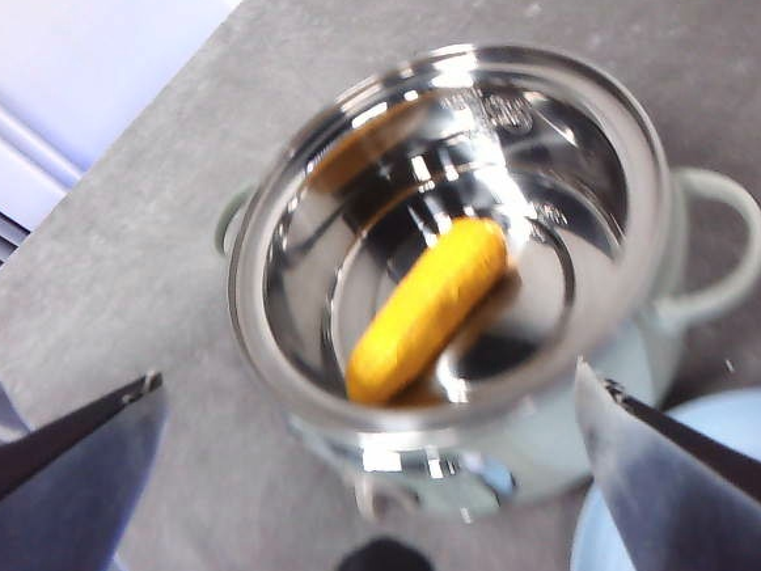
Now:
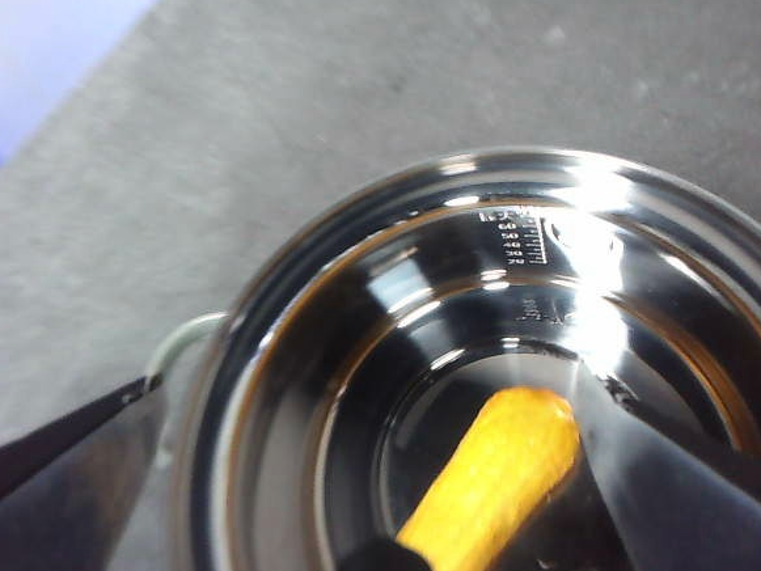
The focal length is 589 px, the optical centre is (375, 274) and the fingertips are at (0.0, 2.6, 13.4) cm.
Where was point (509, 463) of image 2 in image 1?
[451, 256]
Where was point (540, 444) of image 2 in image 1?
[473, 245]
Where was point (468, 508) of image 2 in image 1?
[424, 286]
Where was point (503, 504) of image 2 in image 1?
[446, 282]
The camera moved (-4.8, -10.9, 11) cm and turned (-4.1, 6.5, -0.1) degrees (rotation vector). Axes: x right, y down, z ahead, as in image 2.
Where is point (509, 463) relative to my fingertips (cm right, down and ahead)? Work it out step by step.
Same point in image 1: (451, 256)
Lens distortion: small
With the camera's turn undone = (451, 256) rotated by (4.1, -6.5, 0.1) degrees = (384, 214)
Disparity in y = 214 - 463 = -249 px
Pixels from centre = 214 - 274 = -60 px
Depth = (focal length * move down - pixels from centre * move ahead) / disparity = (589 * (-10.9) - (-60) * 11) / (-249) = (-6420.1 - (-660)) / (-249) = -5760.1 / (-249) = 23.1 cm
Right of the camera = (x - centre x) * depth / focal length = (509 - 375) * 23.1 / 589 = 5.3 cm
Down from the camera = (y - centre y) * depth / focal length = (463 - 274) * 23.1 / 589 = 7.4 cm
From the fingertips = (right, down, depth) - fingertips = (5.3, 7.4, 23.1) - (0.0, 2.6, 13.4) = (5.3, 4.8, 9.7) cm
Is that point where the fingertips would close? no
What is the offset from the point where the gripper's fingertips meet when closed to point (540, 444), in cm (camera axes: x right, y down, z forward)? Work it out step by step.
Same point in image 1: (473, 245)
Lens distortion: small
With the camera's turn undone = (473, 245) rotated by (4.1, -6.5, 0.1) degrees = (406, 203)
Disparity in y = 203 - 444 = -241 px
Pixels from centre = 203 - 274 = -71 px
Depth = (focal length * move down - pixels from centre * move ahead) / disparity = (589 * (-10.9) - (-71) * 11) / (-241) = (-6420.1 - (-781)) / (-241) = -5639.1 / (-241) = 23.4 cm
Right of the camera = (x - centre x) * depth / focal length = (540 - 375) * 23.4 / 589 = 6.6 cm
Down from the camera = (y - centre y) * depth / focal length = (444 - 274) * 23.4 / 589 = 6.8 cm
From the fingertips = (right, down, depth) - fingertips = (6.6, 6.8, 23.4) - (0.0, 2.6, 13.4) = (6.6, 4.2, 10.0) cm
Is that point where the fingertips would close? no
